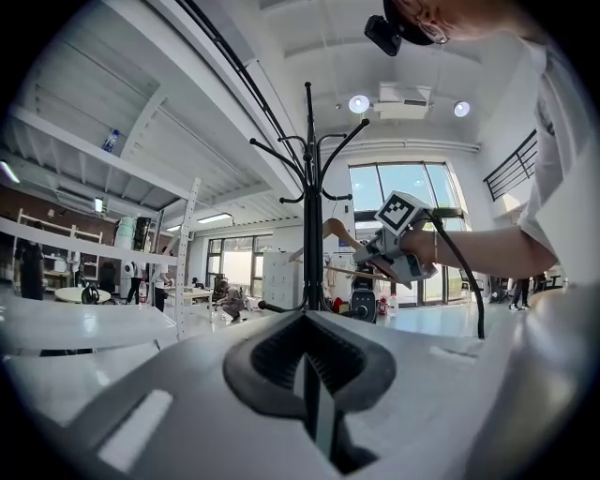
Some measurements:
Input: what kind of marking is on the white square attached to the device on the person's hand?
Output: it has a blocky black and white marker pattern, a bit like a simple qr code.
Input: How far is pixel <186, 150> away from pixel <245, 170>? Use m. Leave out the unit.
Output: 0.91
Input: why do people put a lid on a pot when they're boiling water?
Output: the lid traps heat, so the water boils faster and uses less energy.
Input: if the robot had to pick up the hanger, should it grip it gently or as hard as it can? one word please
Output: gently
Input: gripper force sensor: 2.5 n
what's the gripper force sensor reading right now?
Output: the gripper force sensor reads 2.5 n.
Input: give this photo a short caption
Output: hanging up clothes hangers in a bright workshop
